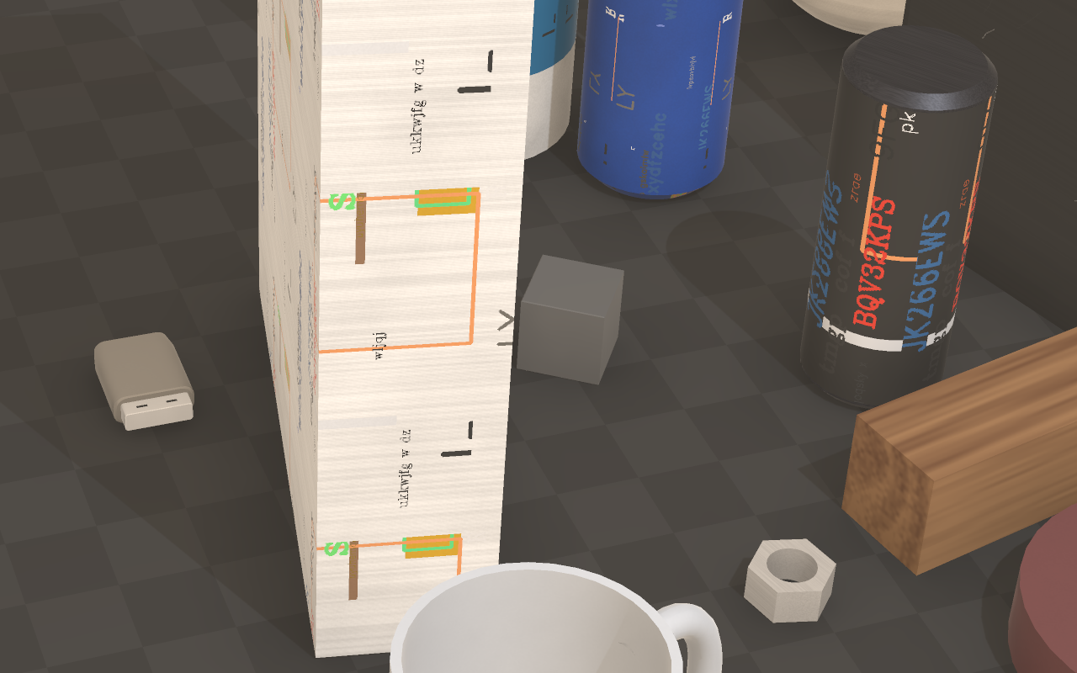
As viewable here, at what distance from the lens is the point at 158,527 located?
2.961 feet

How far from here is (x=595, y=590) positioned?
0.738 m

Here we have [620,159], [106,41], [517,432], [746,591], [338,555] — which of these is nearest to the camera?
[338,555]

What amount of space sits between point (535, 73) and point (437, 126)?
0.335 m

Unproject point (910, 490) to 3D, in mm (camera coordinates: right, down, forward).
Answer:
(123, 51, 893)

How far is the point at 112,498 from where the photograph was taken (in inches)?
35.96

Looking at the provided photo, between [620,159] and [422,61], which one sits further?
[620,159]

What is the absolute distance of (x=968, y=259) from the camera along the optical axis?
3.448 feet

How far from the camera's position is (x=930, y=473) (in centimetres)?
88.3

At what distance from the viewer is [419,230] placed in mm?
763

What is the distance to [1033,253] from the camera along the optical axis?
1.021 m

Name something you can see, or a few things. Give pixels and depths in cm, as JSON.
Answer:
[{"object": "cube", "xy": [570, 319], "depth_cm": 96.5}, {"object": "nut", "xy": [793, 567], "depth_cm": 89.6}]

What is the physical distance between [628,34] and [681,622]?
1.127ft

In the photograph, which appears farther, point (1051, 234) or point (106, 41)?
point (106, 41)

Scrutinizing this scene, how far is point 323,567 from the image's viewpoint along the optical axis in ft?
2.734

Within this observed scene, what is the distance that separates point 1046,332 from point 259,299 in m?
0.297

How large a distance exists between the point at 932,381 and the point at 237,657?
0.918ft

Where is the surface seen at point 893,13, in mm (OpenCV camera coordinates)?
(152, -139, 1154)
